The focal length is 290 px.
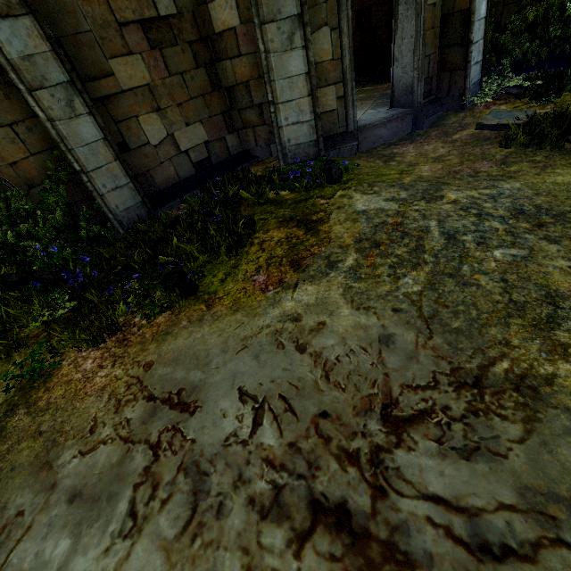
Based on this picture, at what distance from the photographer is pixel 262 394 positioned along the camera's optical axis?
2422 millimetres

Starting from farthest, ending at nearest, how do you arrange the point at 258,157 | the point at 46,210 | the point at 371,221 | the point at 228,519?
the point at 258,157, the point at 46,210, the point at 371,221, the point at 228,519

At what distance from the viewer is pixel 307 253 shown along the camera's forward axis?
148 inches

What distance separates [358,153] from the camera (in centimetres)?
697

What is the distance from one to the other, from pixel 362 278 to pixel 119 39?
5.83 metres

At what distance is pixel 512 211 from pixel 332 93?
4519mm

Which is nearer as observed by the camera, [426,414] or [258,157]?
[426,414]

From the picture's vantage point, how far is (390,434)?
2.01 m

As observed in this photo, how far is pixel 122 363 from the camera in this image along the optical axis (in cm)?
300

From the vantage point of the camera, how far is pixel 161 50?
5363 millimetres

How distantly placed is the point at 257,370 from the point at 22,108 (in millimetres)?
5445

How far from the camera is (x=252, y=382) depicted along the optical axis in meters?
2.53

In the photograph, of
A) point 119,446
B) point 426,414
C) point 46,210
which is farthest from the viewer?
point 46,210

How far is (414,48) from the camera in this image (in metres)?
6.28

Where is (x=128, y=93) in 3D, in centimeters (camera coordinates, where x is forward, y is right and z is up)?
(521, -287, 351)

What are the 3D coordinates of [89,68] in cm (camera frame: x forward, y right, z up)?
(476, -327, 362)

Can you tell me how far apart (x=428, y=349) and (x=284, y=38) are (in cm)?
580

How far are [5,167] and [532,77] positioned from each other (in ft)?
35.4

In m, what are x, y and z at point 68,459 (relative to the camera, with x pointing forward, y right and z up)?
(2.34, -1.78, -1.43)

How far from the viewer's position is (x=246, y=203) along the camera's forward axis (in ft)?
17.3

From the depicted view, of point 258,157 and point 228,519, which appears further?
point 258,157

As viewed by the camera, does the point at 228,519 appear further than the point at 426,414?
No

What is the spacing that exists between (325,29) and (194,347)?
6.46 metres
